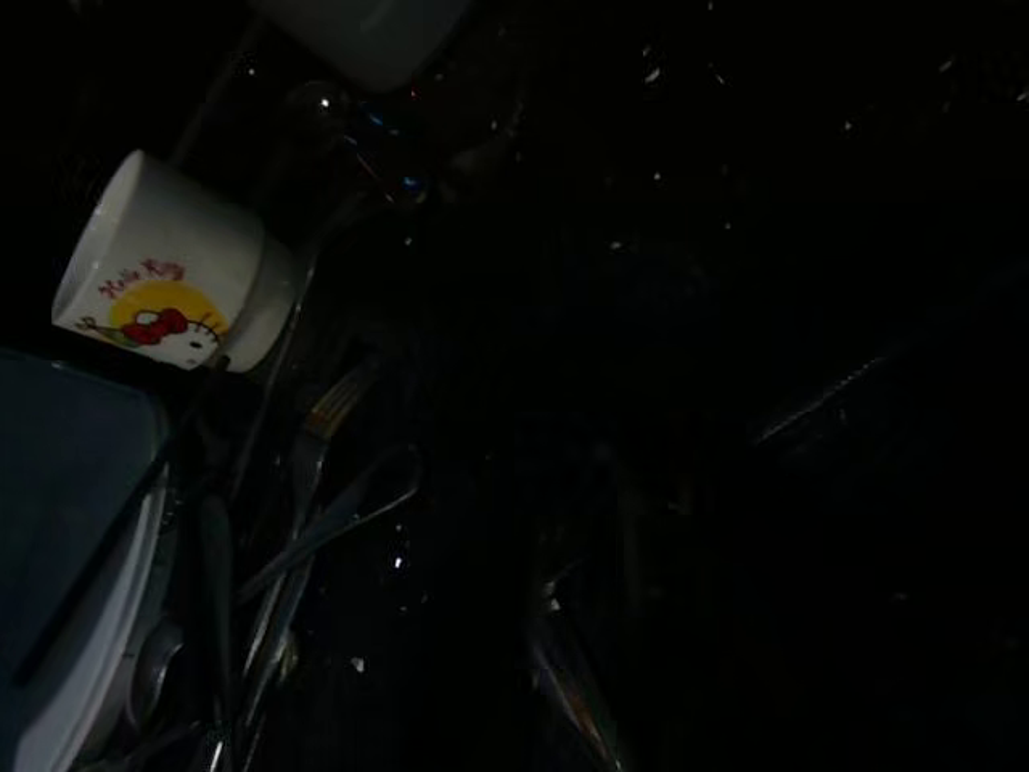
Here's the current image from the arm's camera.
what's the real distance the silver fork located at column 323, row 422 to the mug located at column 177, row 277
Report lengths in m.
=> 0.098 metres
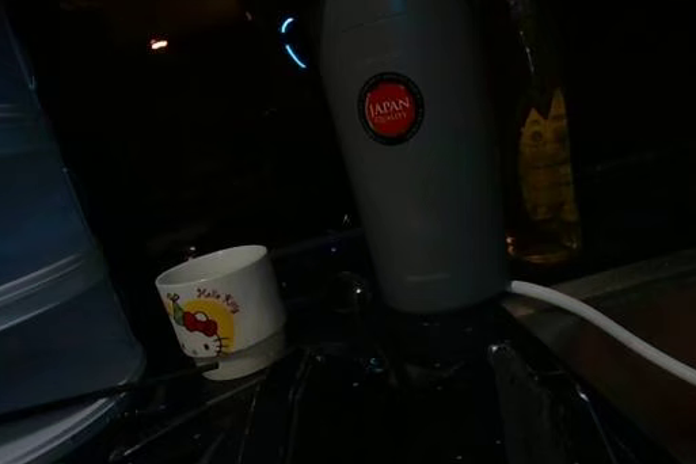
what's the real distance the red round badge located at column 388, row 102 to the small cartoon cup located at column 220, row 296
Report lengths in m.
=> 0.181 metres
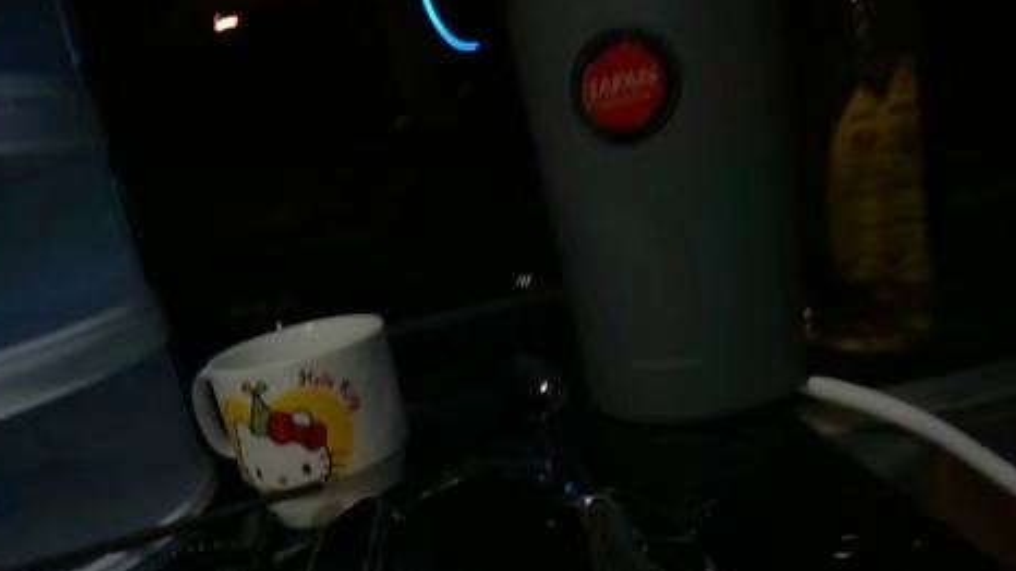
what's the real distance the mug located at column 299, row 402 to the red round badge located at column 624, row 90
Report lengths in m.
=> 0.197 metres
